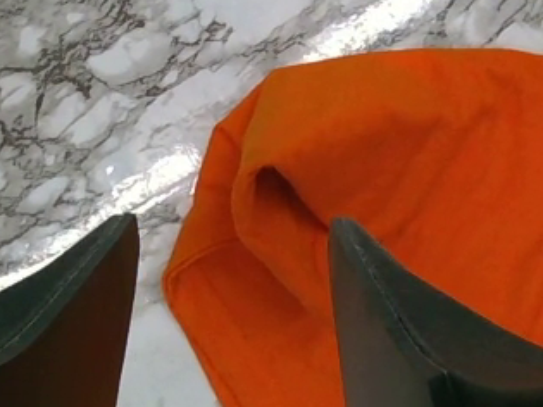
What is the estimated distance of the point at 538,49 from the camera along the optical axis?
12.89 inches

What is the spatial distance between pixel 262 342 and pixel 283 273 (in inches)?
2.64

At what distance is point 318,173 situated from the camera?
26.9cm

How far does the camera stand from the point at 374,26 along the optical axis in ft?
1.056

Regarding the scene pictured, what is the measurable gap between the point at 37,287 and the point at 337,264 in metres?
0.058

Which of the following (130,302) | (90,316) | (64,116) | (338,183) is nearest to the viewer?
(90,316)

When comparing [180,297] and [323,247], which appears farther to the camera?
[180,297]

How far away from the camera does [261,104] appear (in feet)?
0.957

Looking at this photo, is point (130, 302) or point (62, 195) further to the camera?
point (62, 195)

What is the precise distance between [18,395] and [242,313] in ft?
0.793

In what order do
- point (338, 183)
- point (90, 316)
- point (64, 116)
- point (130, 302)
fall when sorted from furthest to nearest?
1. point (64, 116)
2. point (338, 183)
3. point (130, 302)
4. point (90, 316)

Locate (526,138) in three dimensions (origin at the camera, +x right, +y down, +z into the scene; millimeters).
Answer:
(121, -31, 319)

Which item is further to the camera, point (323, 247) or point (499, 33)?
point (499, 33)

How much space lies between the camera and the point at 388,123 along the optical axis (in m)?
0.278

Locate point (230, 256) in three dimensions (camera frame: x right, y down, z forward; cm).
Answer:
(-1.9, 2.4, 31.5)

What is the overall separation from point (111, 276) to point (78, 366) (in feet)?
0.077

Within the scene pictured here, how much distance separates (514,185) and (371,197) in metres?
0.074

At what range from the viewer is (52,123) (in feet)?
1.026

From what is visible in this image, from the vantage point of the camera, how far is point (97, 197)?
1.033 feet

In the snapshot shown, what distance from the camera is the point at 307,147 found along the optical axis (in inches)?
10.16

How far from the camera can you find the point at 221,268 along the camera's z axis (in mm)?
316

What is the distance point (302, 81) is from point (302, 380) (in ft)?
0.449

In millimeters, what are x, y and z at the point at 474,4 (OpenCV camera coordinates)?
(100, -98, 325)
